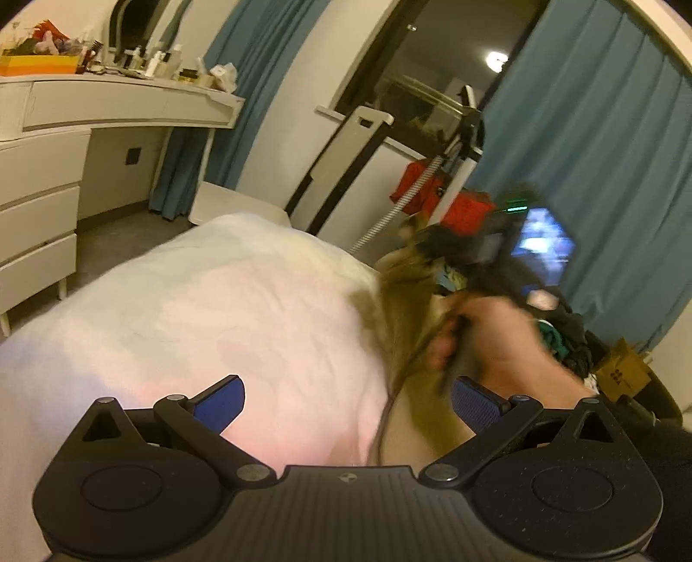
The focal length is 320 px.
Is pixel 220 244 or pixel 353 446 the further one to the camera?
pixel 220 244

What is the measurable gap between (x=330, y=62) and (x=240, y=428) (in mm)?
1660

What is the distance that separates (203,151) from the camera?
1449 millimetres

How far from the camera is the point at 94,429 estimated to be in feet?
0.219

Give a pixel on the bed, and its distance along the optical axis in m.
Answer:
(208, 311), 0.290 m

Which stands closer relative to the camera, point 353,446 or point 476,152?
point 353,446

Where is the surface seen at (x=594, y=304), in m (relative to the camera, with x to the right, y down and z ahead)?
(1.291, 0.027, 1.316)

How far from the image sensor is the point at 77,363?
0.178 meters

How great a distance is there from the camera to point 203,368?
0.242m

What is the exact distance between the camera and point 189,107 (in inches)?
37.88

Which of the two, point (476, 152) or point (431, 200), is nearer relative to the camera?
point (476, 152)

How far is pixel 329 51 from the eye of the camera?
1.247 m

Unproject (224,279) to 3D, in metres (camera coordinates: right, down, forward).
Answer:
(-0.136, -0.022, 0.336)

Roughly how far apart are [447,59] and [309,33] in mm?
720

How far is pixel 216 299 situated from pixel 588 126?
1.702 m

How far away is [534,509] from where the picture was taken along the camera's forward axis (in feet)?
0.141

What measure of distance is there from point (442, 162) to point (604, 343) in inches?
57.95

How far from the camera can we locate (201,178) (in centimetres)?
140.7
